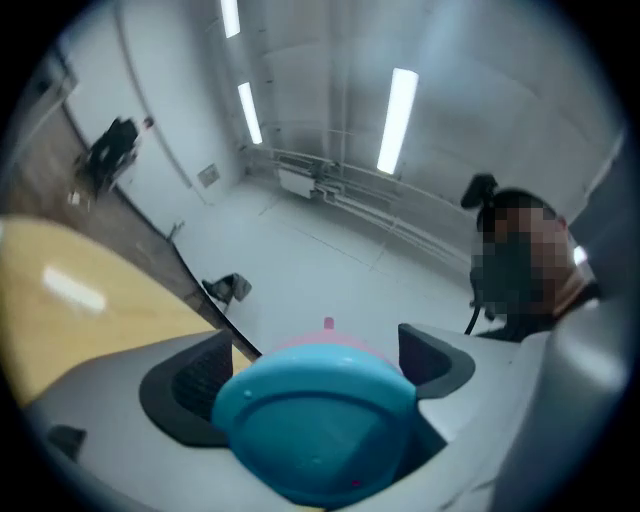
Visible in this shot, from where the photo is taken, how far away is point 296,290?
2.86 metres

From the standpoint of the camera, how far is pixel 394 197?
3.08m

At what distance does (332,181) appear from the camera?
3.37 meters

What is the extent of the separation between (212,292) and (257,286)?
3.092 feet

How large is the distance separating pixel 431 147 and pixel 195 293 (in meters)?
5.39

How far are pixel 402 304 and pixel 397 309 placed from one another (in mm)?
144

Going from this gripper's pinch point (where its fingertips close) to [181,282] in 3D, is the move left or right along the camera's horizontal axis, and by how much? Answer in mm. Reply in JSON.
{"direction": "left", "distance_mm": 2894}

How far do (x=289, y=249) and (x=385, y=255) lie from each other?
2.11 metres

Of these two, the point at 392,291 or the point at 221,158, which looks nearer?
the point at 392,291

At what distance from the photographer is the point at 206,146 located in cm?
329.8

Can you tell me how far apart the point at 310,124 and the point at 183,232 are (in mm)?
4990

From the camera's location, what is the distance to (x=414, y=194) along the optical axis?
2.86 m

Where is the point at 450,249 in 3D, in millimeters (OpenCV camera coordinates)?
(2671, -89, 2487)

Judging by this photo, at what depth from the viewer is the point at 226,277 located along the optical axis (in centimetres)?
224.8

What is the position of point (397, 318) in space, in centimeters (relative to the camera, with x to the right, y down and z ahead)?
(142.5, 117.3, 242.6)

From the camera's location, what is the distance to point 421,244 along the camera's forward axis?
2.79 meters

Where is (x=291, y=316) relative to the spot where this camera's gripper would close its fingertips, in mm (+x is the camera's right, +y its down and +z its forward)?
(-504, 1092, 2500)

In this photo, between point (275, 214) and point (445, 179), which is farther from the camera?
point (275, 214)

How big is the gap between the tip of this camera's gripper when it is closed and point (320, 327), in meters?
2.67

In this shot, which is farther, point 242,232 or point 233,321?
point 242,232

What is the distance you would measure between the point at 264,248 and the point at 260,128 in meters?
3.33

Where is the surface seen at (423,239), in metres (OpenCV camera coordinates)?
(2.164, -0.298, 2.744)

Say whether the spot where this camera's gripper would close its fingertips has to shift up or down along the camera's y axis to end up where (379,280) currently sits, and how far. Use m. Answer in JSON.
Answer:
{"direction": "down", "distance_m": 0.472}

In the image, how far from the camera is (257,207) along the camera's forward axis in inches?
164.25

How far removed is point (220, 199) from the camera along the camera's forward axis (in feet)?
15.14
